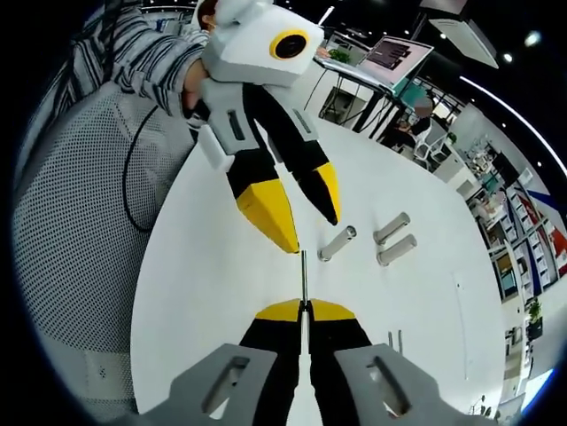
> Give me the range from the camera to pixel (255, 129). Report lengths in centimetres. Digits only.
11.4
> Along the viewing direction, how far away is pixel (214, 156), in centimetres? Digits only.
9.9
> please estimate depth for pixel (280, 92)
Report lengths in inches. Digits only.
5.1
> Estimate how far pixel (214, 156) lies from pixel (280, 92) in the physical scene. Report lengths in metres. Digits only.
0.082
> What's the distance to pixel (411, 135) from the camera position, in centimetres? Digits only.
181.6
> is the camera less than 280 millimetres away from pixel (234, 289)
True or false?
True
